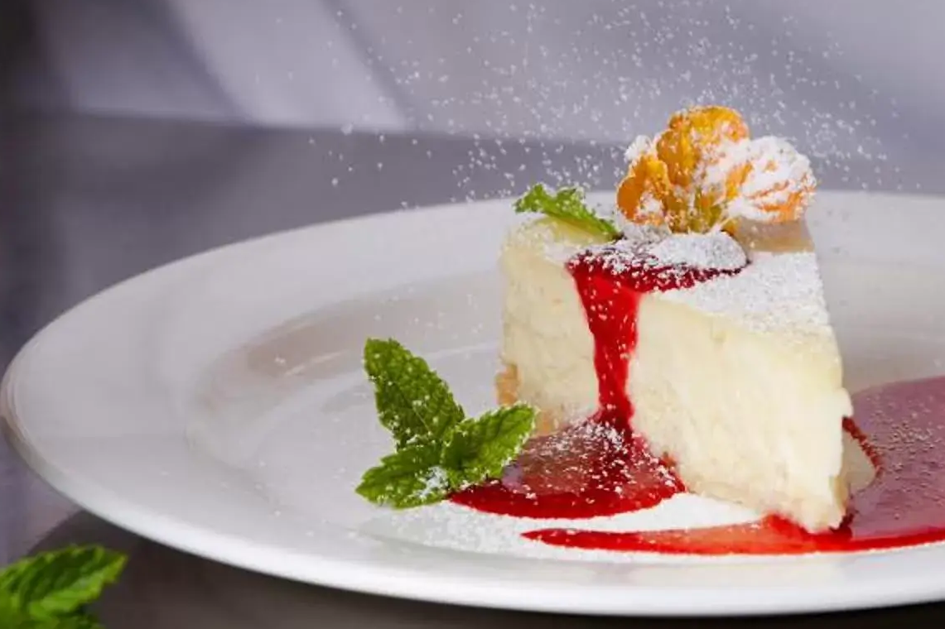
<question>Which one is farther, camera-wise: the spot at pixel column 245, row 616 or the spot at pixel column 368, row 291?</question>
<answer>The spot at pixel column 368, row 291.</answer>
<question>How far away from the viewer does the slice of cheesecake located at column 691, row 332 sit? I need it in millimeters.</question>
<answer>About 842 mm.</answer>
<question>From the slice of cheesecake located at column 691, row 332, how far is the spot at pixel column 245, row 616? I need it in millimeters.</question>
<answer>About 134 mm.</answer>
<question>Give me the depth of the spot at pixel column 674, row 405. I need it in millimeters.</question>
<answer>About 842 mm.</answer>
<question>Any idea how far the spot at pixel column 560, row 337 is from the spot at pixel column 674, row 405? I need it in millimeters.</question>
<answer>About 27 mm.</answer>
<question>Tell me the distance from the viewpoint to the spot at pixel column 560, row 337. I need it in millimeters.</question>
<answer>About 851 mm.</answer>
